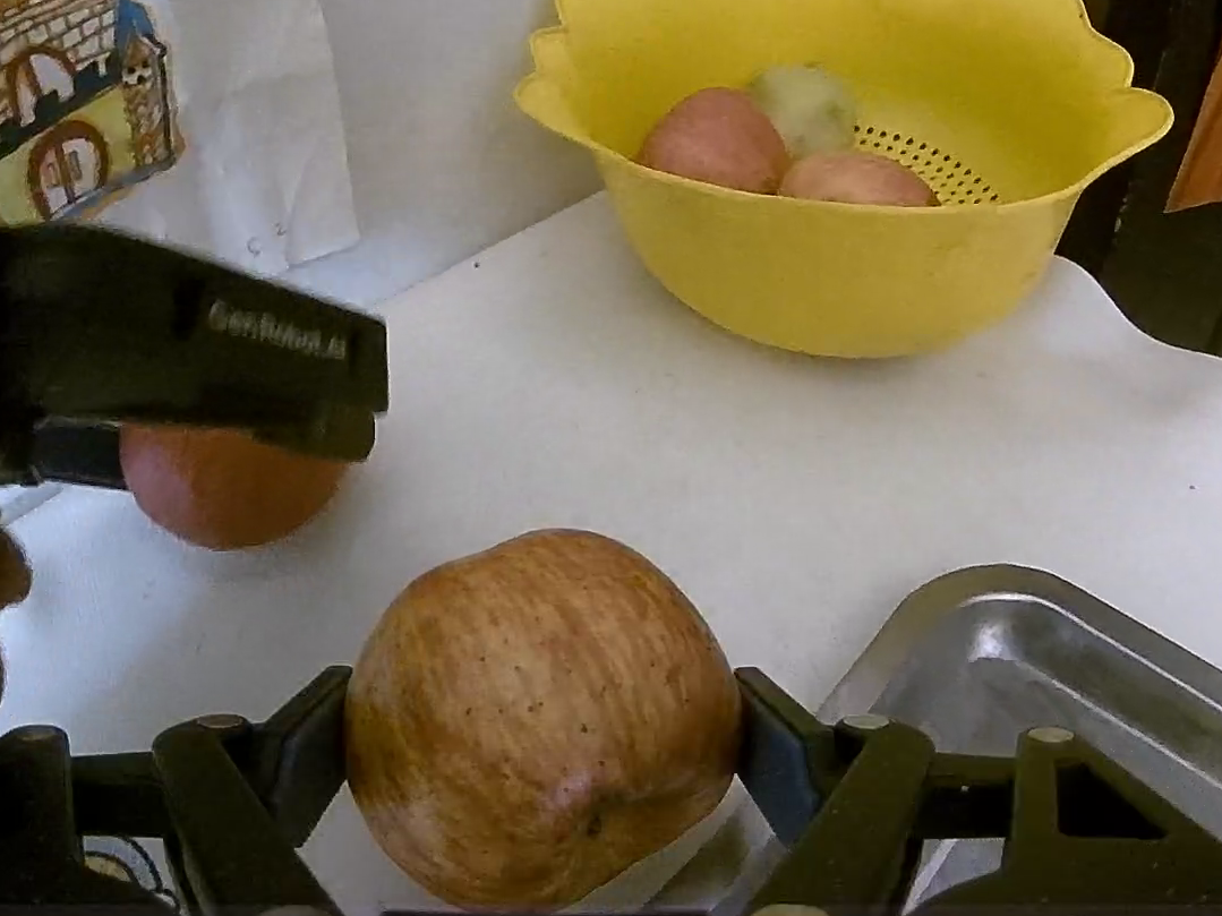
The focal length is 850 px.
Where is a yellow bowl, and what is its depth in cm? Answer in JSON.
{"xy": [984, 80], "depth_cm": 28.1}
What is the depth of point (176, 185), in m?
0.25
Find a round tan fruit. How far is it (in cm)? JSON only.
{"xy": [544, 709], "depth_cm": 10.0}
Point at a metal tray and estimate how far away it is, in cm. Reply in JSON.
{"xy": [997, 652], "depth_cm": 19.3}
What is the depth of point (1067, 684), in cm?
18.5
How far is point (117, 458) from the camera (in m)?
0.20
